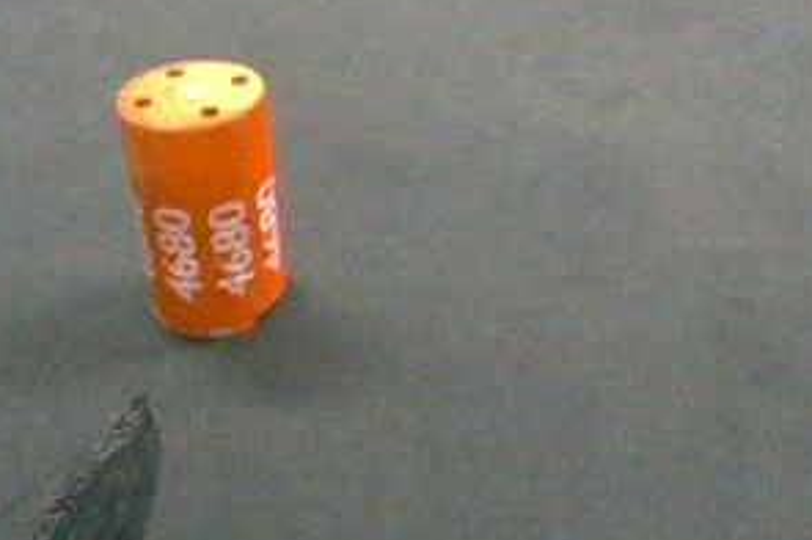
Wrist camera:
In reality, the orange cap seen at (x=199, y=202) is 43 mm wide.
